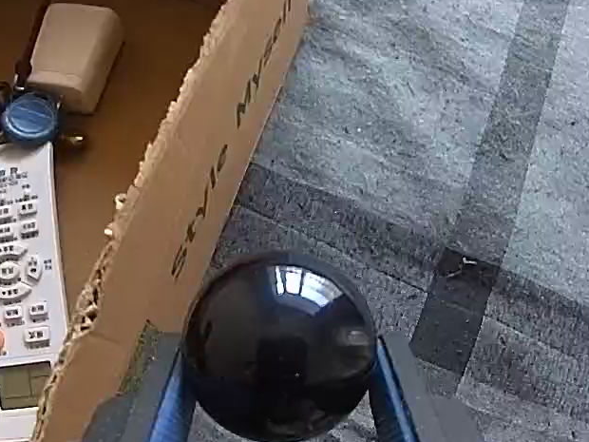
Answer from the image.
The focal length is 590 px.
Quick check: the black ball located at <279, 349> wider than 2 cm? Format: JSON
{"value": true}
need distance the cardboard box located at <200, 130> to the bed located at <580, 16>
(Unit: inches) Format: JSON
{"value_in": 10.5}
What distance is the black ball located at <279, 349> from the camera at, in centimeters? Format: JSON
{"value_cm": 10.1}
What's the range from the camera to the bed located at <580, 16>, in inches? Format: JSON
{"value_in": 12.4}
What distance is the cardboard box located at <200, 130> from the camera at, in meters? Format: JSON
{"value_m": 0.176}
